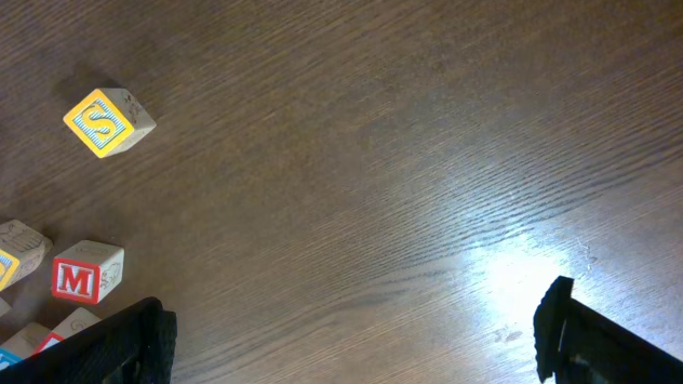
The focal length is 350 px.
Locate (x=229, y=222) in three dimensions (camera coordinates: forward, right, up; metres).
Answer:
(0.258, -0.083, -0.022)

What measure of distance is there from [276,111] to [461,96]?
0.421ft

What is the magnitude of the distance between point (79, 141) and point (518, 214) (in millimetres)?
321

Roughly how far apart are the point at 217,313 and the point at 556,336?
0.25 meters

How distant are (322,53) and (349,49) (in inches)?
0.71

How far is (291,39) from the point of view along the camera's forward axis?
226 mm

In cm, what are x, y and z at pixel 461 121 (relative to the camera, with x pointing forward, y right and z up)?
(24.7, 8.5, 4.9)

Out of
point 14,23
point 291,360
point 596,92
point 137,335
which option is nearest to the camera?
point 137,335

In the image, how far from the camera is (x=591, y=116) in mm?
251

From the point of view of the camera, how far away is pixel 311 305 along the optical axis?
0.28m

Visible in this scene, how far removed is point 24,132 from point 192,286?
15.5cm

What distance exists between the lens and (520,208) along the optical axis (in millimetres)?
268

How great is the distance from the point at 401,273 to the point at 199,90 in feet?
0.65

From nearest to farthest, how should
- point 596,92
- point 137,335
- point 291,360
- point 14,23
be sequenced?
point 137,335, point 14,23, point 596,92, point 291,360

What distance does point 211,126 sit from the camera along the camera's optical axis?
0.24m

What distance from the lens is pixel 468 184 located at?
0.26m

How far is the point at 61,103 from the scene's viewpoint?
8.98 inches

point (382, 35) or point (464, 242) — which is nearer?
point (382, 35)

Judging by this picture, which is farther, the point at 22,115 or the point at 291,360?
the point at 291,360

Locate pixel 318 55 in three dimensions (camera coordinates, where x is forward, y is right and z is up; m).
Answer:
(0.229, -0.015, 0.089)

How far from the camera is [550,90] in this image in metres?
0.24

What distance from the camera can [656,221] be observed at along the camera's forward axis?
0.912 feet

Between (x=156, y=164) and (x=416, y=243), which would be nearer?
(x=156, y=164)
